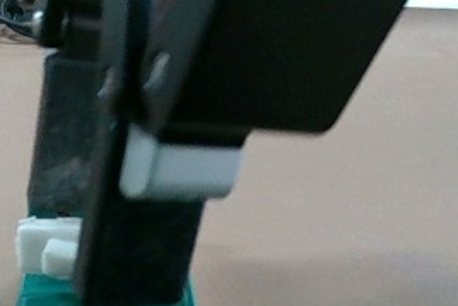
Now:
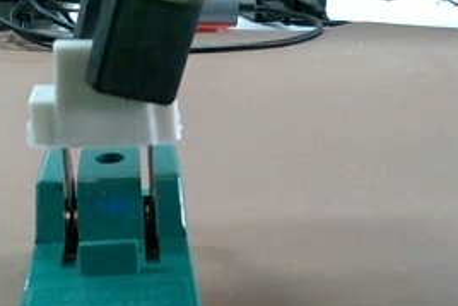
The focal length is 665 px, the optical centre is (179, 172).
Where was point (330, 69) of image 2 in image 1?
hidden
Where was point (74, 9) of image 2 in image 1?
hidden
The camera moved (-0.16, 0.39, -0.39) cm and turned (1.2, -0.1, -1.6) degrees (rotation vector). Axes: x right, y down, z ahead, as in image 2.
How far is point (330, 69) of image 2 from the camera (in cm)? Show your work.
In image 1: hidden, so can't triangulate
Estimated depth ~ 49.0 cm
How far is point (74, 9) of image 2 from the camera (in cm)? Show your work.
In image 1: hidden, so can't triangulate
Estimated depth ~ 63.0 cm
